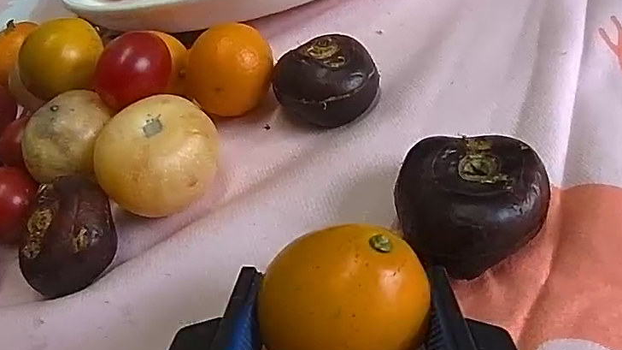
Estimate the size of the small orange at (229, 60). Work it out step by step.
Actual size ≈ 3.6 cm
Edge pixels: (229, 23), (229, 116)
Size in the image = 116 - 23 = 93 px
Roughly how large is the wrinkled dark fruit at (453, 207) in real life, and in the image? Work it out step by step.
Actual size ≈ 4.1 cm
Edge pixels: (396, 207), (548, 207)
Size in the image = 548 - 396 = 152 px
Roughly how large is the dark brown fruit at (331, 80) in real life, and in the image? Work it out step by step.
Actual size ≈ 3.7 cm
Edge pixels: (281, 105), (372, 60)
Size in the image = sqrt((372 - 281)^2 + (105 - 60)^2) = 102 px
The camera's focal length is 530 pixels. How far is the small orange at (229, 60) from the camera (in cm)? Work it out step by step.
Distance = focal length * actual size / size in the image = 530 * 3.6 / 93 = 20.5 cm
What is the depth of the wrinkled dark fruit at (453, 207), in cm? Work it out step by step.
Distance = focal length * actual size / size in the image = 530 * 4.1 / 152 = 14.3 cm
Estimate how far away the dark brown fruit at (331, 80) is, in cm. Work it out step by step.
Distance = focal length * actual size / size in the image = 530 * 3.7 / 102 = 19.2 cm
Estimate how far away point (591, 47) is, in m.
0.194
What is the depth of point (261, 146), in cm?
19.3
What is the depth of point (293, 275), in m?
0.104
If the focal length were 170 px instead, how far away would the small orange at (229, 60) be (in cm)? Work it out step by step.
Distance = focal length * actual size / size in the image = 170 * 3.6 / 93 = 6.6 cm
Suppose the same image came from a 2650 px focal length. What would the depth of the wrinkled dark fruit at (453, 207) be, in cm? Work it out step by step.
Distance = focal length * actual size / size in the image = 2650 * 4.1 / 152 = 71.5 cm
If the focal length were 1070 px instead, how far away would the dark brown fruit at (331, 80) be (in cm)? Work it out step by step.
Distance = focal length * actual size / size in the image = 1070 * 3.7 / 102 = 38.8 cm
